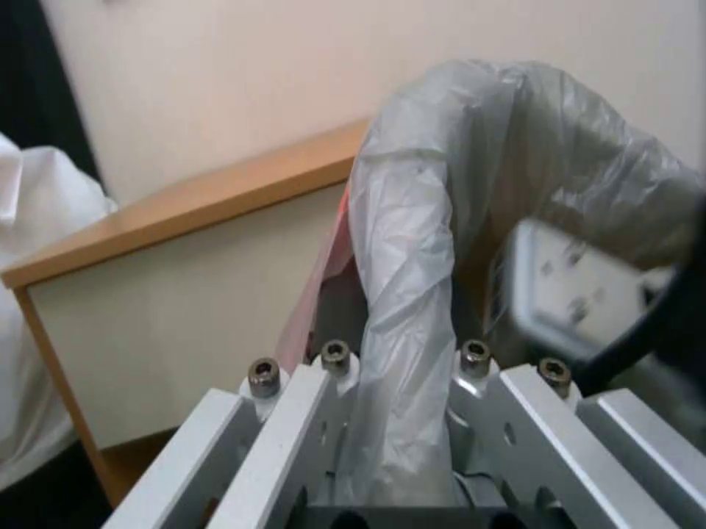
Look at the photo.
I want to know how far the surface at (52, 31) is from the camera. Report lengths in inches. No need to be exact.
Its depth is about 22 in.
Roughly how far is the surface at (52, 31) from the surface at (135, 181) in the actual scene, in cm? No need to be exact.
Looks like 20 cm.
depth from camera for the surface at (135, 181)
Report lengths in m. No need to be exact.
The depth is 0.62 m.
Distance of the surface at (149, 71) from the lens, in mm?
579 mm.
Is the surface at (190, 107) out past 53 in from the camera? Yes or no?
No.
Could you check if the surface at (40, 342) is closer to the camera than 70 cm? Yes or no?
Yes.
